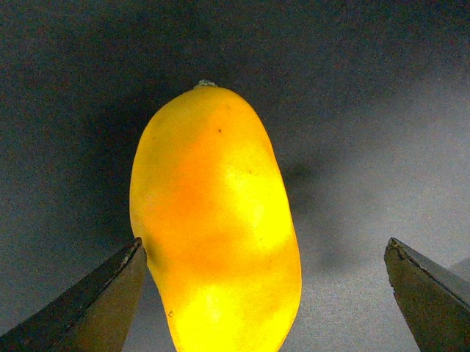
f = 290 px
To point right at the mango at (217, 219), I need to shift 0.014m left and 0.013m up.
